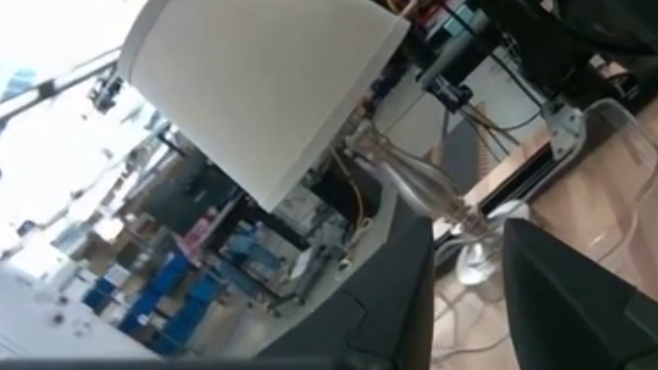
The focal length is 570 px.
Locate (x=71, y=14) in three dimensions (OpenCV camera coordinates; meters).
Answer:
(-1.512, -1.019, 3.565)

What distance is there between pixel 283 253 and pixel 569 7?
4566 mm

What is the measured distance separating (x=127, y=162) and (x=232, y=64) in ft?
14.549

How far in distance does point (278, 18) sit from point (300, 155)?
0.426 ft

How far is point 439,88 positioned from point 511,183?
1.428ft

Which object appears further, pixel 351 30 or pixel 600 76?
pixel 600 76

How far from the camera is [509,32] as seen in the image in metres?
0.608

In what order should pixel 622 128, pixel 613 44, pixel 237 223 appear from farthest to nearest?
1. pixel 237 223
2. pixel 622 128
3. pixel 613 44

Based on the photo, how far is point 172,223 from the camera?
461.5 centimetres

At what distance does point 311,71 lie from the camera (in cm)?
52.7

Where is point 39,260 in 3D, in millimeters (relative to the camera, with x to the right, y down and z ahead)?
(-2108, 544, 4618)

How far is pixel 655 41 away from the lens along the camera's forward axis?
0.709 feet

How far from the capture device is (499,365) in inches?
22.31

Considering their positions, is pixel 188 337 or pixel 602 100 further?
pixel 188 337

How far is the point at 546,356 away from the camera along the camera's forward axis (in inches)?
3.00

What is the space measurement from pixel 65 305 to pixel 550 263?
503.9cm

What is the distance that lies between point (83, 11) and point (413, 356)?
401.2 cm

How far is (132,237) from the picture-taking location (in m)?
4.794

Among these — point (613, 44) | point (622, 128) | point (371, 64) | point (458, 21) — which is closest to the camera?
point (613, 44)

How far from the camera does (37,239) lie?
4.621m

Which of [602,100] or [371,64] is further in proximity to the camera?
[602,100]

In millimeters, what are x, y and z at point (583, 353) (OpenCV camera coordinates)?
(29, 20, 63)

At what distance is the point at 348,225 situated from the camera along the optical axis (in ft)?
15.171
